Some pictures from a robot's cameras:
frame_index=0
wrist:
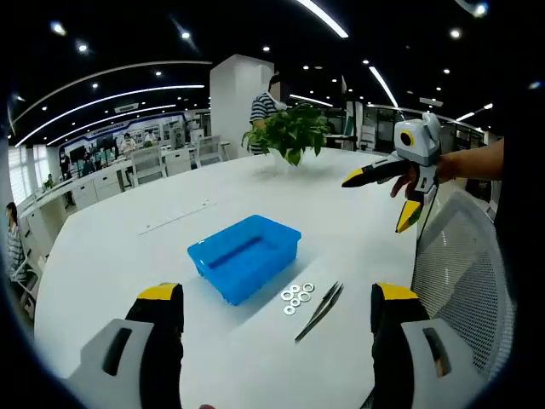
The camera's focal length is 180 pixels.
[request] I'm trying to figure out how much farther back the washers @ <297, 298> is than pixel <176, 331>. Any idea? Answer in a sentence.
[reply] The washers @ <297, 298> are farther from the camera than pixel <176, 331> by 183 mm.
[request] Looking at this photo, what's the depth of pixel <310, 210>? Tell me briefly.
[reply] Pixel <310, 210> is at a depth of 515 mm.
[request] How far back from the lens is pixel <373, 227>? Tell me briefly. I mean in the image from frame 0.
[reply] Pixel <373, 227> has a depth from the camera of 411 mm.
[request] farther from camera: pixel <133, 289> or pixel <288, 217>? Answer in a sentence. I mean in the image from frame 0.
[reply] Between pixel <288, 217> and pixel <133, 289>, the one that lies farther from the camera is pixel <288, 217>.
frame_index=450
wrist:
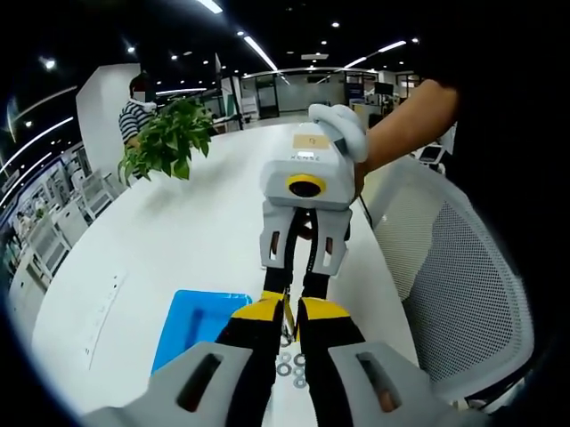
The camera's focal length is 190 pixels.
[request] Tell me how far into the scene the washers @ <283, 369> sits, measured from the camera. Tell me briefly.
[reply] The camera is separated from the washers @ <283, 369> by 179 mm.
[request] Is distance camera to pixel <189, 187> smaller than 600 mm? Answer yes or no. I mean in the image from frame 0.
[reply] no
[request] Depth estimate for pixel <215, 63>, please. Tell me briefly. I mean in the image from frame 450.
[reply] Looking through the camera, pixel <215, 63> is about 1267 mm away.
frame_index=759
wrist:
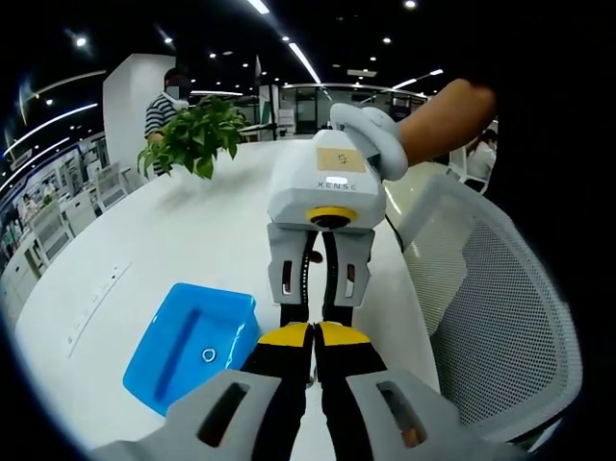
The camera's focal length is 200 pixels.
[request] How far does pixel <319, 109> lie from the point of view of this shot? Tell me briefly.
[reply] The photo places pixel <319, 109> at a depth of 5285 mm.
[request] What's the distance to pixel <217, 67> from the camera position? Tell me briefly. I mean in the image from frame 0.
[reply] Pixel <217, 67> appears at a camera distance of 2842 mm.
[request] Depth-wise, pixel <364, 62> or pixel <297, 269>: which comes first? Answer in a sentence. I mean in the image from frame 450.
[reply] Looking at pixel <364, 62> and pixel <297, 269>, what sits nearer the lens is pixel <297, 269>.
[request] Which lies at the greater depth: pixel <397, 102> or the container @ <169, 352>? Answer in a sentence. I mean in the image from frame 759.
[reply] Of pixel <397, 102> and the container @ <169, 352>, the more remote from the camera is pixel <397, 102>.
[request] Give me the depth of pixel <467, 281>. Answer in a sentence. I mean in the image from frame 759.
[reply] The estimated depth of pixel <467, 281> from the camera is 224 mm.
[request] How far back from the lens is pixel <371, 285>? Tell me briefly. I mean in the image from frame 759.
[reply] Pixel <371, 285> is at a depth of 297 mm.
